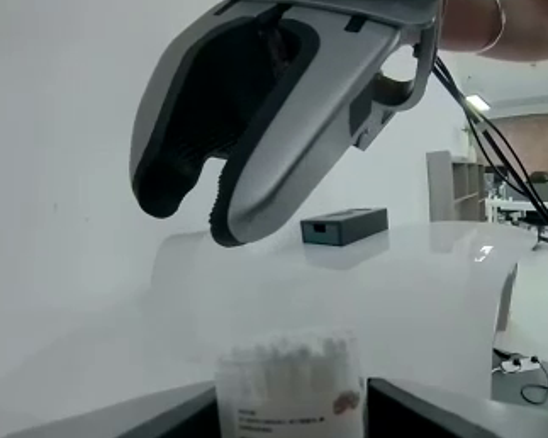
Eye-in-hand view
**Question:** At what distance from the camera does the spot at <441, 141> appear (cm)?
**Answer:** 143.2

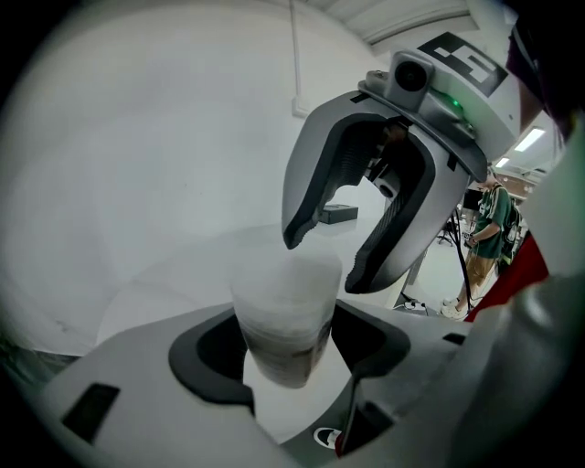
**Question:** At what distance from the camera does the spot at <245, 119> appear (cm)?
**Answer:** 47.1

